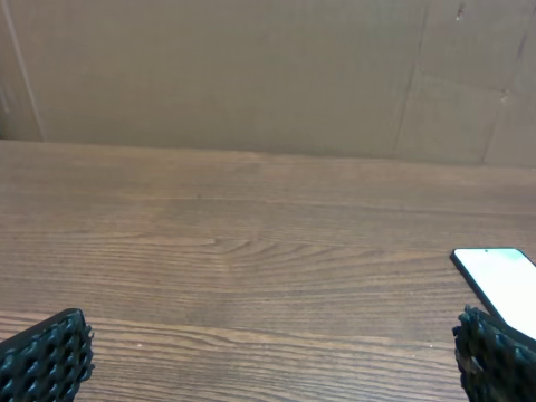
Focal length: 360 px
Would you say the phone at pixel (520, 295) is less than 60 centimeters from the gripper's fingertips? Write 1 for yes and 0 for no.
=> 1
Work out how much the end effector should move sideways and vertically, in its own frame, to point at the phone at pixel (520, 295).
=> 23.5 centimeters to the right, then 15.0 centimeters down
